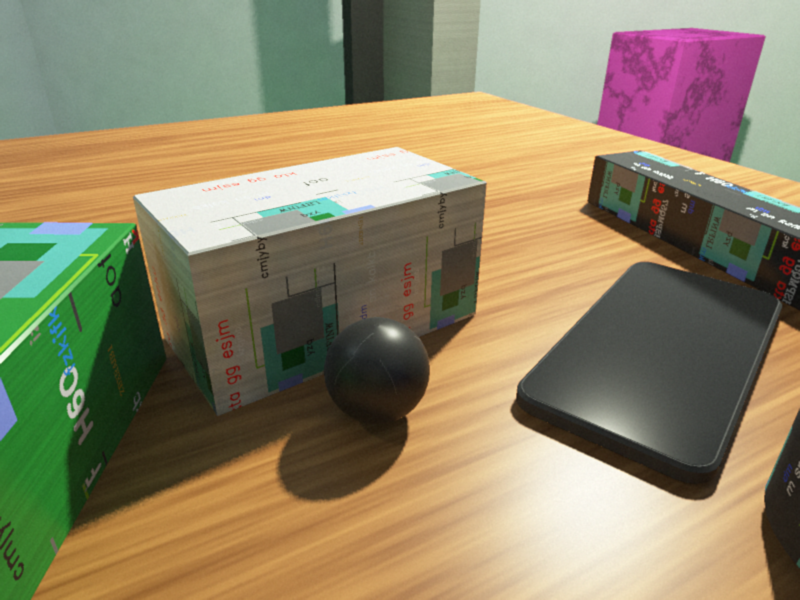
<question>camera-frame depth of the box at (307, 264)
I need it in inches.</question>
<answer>8.8 inches</answer>
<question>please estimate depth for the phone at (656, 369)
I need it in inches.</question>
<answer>9.6 inches</answer>
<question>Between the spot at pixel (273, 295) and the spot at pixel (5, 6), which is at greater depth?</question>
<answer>the spot at pixel (5, 6)</answer>
